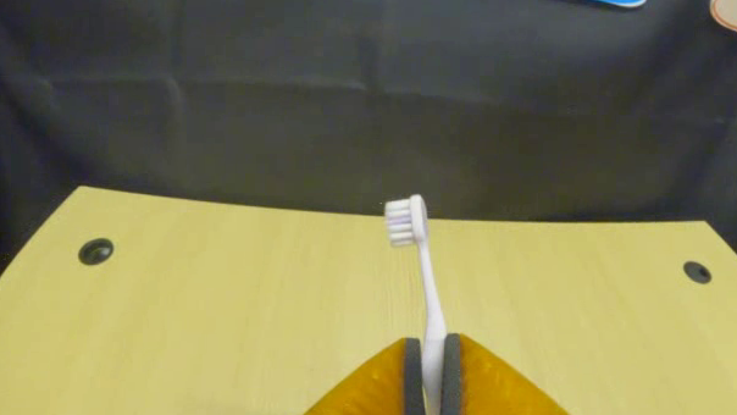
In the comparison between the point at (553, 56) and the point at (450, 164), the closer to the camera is the point at (553, 56).
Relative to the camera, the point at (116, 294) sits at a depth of 377 mm.
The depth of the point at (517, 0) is 426 mm.
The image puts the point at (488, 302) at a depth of 430 mm.
